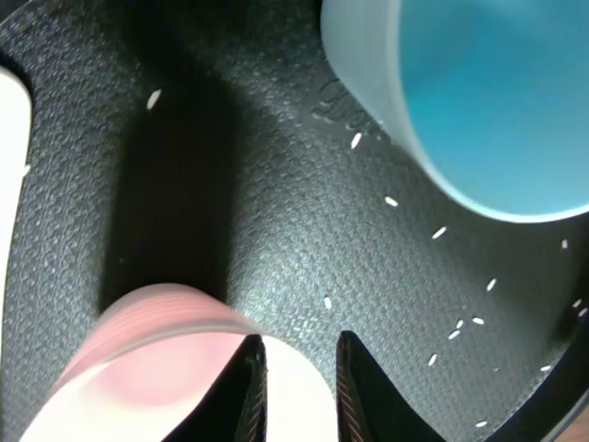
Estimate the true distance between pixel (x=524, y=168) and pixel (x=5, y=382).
Around 211 mm, point to point.
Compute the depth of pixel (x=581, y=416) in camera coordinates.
Close to 281 mm.
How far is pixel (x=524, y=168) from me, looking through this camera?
Pixel (x=524, y=168) sits about 90 mm away.
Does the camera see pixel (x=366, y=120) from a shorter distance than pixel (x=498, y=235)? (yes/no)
Yes.
